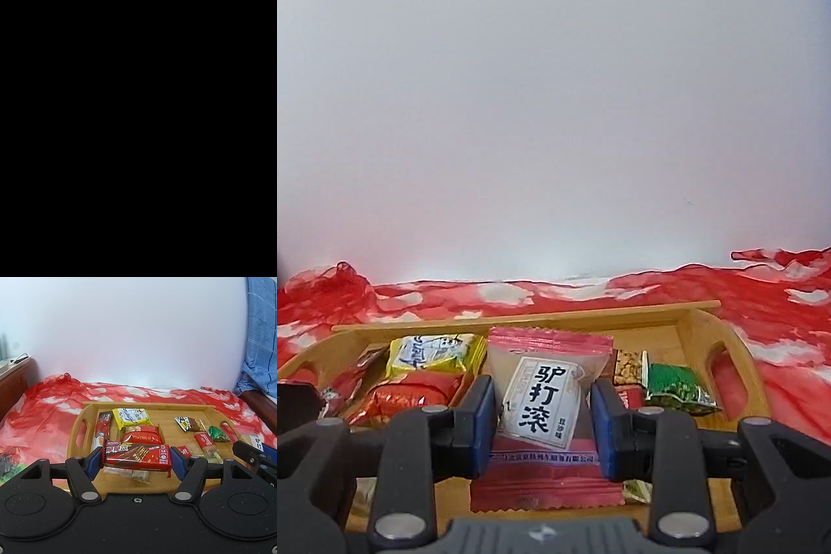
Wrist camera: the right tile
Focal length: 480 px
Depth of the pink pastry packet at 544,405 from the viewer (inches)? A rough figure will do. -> 5 in
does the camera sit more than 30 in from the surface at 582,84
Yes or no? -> no
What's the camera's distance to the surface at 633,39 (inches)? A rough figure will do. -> 23 in
